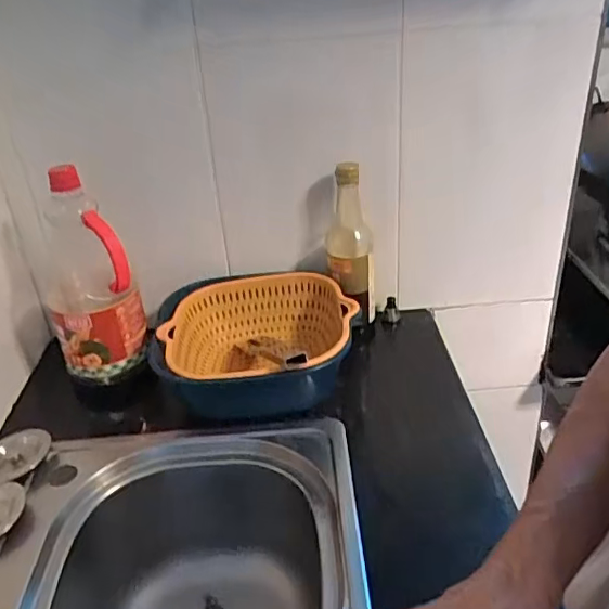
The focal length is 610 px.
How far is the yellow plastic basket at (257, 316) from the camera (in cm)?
80.5
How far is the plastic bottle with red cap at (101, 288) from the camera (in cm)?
80.3
